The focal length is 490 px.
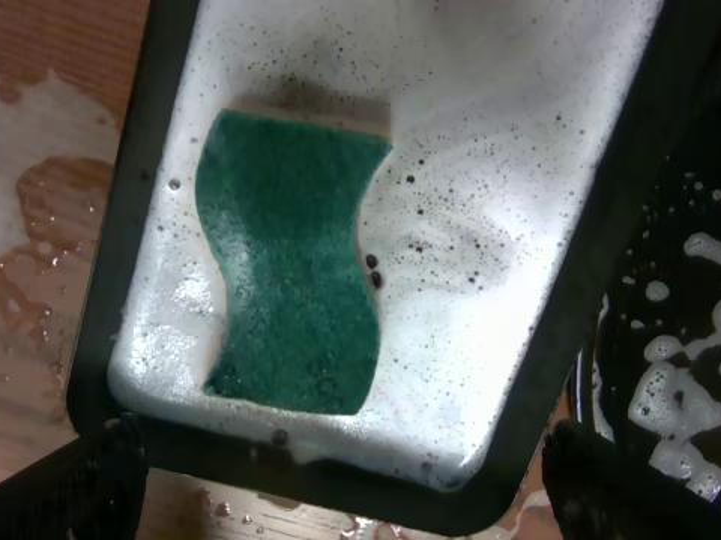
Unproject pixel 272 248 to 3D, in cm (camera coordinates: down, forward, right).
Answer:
(-0.8, 18.6, -3.4)

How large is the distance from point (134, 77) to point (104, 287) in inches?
3.42

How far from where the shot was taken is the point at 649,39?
0.20 metres

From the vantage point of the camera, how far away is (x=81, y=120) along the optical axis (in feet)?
0.65

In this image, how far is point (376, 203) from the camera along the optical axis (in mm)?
207

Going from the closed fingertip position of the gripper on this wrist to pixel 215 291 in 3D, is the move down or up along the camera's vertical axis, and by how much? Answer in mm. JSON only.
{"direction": "up", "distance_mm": 25}

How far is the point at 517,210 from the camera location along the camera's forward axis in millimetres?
213

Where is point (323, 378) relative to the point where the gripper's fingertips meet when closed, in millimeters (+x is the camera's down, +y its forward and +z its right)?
(11, 104, -11)

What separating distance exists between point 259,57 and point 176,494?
20.8cm

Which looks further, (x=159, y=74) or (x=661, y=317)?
(x=661, y=317)

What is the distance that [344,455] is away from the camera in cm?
22.5

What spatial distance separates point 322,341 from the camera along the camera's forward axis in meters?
0.20

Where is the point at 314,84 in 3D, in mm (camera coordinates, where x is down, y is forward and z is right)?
(-75, 196, -19)

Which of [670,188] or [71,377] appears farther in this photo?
[670,188]

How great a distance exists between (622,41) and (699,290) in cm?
12.0

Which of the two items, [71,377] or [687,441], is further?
[687,441]

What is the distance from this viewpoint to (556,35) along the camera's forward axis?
201 mm

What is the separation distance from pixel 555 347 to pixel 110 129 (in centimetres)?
21.2

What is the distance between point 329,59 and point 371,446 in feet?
0.56

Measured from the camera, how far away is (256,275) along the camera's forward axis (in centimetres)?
18.8

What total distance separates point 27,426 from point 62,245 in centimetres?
9.0

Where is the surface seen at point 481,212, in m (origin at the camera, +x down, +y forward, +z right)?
(-0.025, 0.212, 0.052)

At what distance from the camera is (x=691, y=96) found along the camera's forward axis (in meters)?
0.20

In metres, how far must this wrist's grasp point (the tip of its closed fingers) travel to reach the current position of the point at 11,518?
0.05

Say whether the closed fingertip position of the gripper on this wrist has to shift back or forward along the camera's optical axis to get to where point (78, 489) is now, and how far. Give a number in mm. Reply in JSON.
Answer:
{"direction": "back", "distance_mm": 21}
